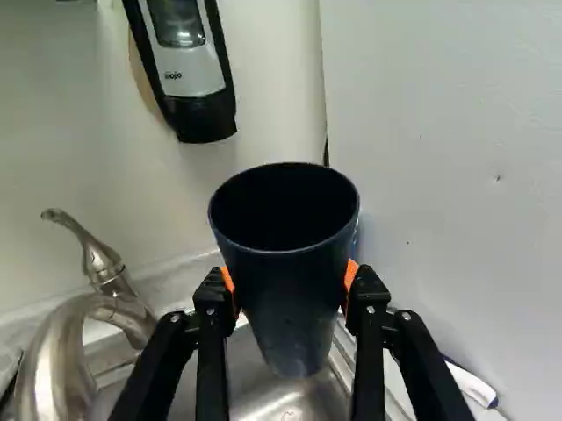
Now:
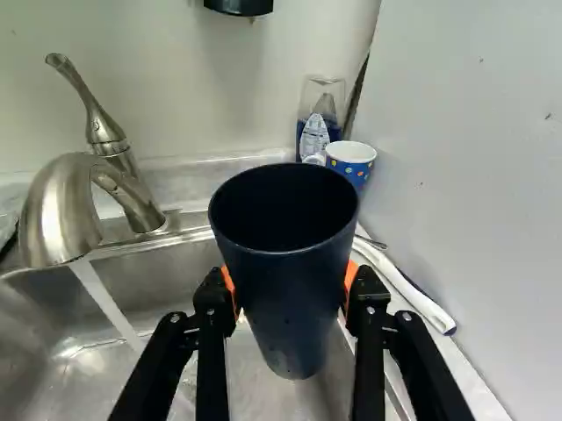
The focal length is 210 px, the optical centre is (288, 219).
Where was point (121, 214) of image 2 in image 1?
[120, 331]
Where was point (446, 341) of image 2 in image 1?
[493, 416]
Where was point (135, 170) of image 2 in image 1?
[131, 287]
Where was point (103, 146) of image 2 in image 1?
[99, 274]
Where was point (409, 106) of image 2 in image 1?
[373, 177]
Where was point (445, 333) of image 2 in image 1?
[488, 407]
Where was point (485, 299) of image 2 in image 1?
[514, 361]
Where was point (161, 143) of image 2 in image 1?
[156, 249]
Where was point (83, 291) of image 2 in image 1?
out of view
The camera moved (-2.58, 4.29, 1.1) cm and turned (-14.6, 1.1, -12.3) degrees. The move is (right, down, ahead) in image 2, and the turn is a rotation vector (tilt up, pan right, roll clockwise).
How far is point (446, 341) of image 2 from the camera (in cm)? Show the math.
In image 1: (493, 416)
Lens distortion: too large to triangulate
Depth ≈ 27.0 cm
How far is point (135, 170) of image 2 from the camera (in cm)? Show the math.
In image 1: (131, 287)
Lens distortion: small
With the camera's turn undone = (131, 287) rotated by (14.6, -1.1, 12.3) degrees = (124, 198)
Parallax in y = 198 - 170 = 28 px
Pixels from centre = 198 - 219 = -21 px
Depth = (focal length * move down - pixels from centre * move ahead) / parallax = (210 * 4.29 - (-21) * 1.1) / 28 = (900.9 - (-23.1)) / 28 = 924 / 28 = 33.0 cm
